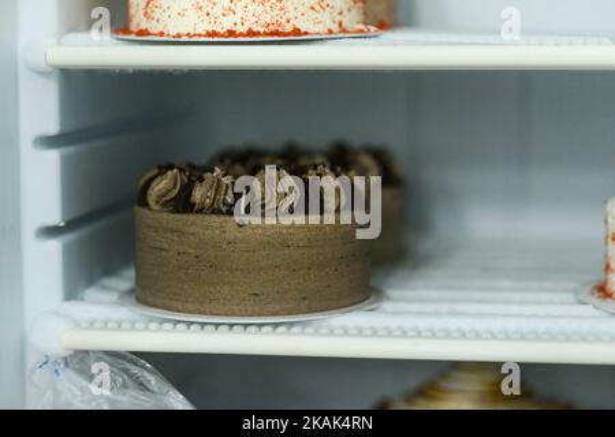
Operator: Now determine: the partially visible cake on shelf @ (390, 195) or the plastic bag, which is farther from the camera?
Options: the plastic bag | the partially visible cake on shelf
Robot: the partially visible cake on shelf
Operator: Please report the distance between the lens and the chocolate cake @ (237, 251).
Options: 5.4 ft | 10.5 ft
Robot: 5.4 ft
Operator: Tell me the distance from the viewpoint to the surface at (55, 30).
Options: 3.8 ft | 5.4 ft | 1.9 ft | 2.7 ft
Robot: 5.4 ft
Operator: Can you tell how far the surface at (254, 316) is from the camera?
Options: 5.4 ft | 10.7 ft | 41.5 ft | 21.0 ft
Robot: 5.4 ft
